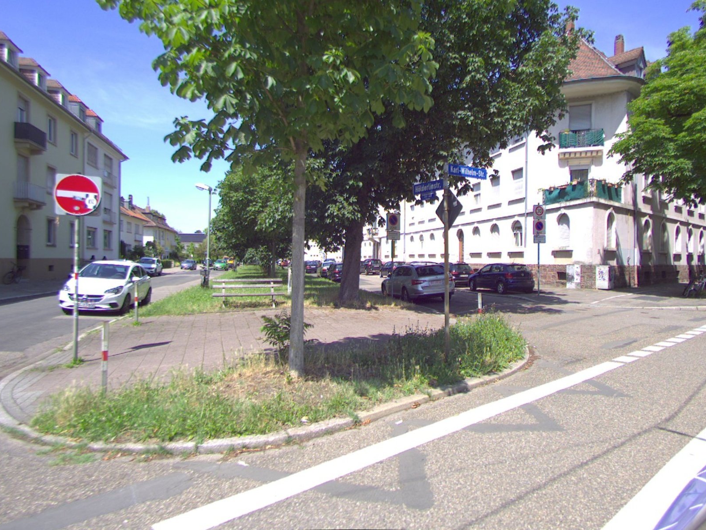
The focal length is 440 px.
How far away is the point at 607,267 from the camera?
19700 millimetres

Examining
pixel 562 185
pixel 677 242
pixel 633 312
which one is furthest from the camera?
pixel 677 242

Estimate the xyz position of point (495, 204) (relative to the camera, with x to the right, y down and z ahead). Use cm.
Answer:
(919, -378, 2817)

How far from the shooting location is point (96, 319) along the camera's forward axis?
11.7m

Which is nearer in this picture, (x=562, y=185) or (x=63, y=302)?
(x=63, y=302)

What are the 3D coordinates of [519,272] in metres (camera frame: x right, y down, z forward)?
(7.62, 0.34, 20.01)

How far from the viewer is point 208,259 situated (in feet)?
63.3

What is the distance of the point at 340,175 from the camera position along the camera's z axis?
1454cm

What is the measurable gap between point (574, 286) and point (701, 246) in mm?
18794

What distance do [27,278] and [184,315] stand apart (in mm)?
21071

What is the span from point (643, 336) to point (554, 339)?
192 cm

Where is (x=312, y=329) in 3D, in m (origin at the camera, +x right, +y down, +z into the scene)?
(-0.85, 1.29, 9.22)

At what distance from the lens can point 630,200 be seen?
22655mm

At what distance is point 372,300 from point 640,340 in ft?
23.5

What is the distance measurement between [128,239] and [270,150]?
209 feet

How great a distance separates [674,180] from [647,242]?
8.75 metres

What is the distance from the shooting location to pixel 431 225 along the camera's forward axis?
38.5 metres

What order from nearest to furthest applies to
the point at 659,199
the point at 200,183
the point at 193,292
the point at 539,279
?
the point at 193,292, the point at 200,183, the point at 539,279, the point at 659,199

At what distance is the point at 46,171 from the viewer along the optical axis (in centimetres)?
2866

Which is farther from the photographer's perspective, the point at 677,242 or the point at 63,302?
the point at 677,242

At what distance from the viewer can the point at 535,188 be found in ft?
79.0

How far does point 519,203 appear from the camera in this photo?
25582 mm

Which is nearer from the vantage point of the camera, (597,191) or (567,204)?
(597,191)
